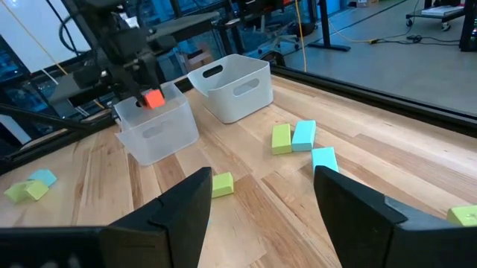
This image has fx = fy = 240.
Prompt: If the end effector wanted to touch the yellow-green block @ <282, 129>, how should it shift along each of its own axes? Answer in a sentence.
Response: In the end effector's own frame, reaching the yellow-green block @ <282, 129> takes a move of 2.1 inches right, 3.0 inches down and 11.1 inches forward.

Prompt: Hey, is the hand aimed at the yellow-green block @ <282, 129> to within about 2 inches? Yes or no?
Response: No

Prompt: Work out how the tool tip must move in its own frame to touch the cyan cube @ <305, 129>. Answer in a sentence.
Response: The hand-frame displacement from the fingertips to the cyan cube @ <305, 129> is 3.4 inches right, 2.8 inches down and 10.4 inches forward.

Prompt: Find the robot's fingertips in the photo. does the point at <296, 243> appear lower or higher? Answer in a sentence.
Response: The point at <296, 243> is lower in the photo.

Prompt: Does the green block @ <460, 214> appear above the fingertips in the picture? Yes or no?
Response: No.

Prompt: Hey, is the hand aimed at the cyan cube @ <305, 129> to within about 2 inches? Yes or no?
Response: No

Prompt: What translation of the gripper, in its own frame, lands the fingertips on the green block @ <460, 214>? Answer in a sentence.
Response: Your fingertips get to the green block @ <460, 214> if you move the hand 7.4 inches right, 3.5 inches down and 3.3 inches forward.

